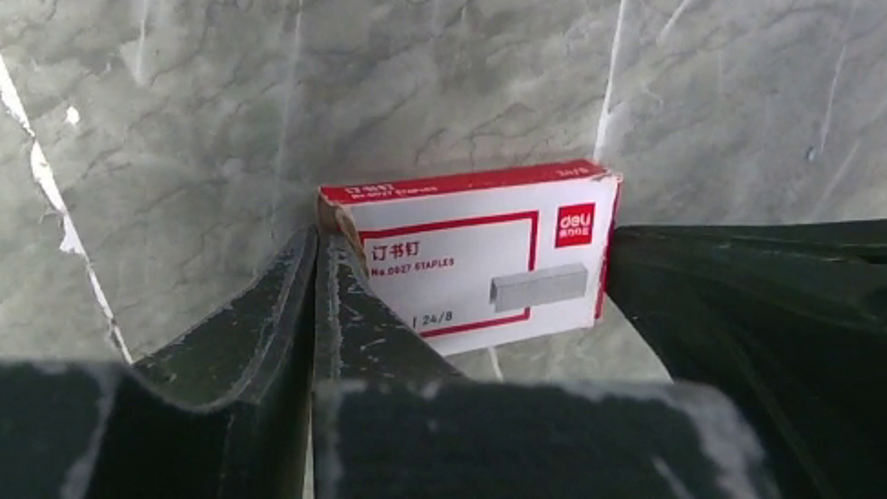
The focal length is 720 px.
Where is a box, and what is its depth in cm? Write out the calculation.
Pixel: (490, 257)
Opposite edges: (467, 175), (485, 346)
Apparent span = sqrt((485 - 467)^2 + (346 - 175)^2) = 172 px
True span ≈ 4.0 cm
Distance from the camera = focal length * true span / apparent span = 720 * 4.0 / 172 = 16.7 cm
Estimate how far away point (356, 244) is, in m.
0.15
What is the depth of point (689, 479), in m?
0.03
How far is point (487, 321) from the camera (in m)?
0.16
